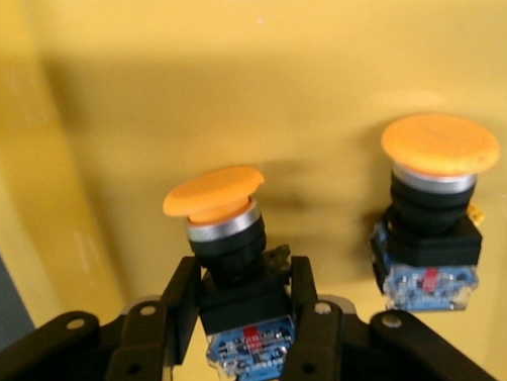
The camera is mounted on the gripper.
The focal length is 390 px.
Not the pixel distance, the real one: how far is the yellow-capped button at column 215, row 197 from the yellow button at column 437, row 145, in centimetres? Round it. 8 centimetres.
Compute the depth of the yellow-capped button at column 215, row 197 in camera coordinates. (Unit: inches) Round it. 6 inches.
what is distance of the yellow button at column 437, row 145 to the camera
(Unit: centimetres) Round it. 14 centimetres.
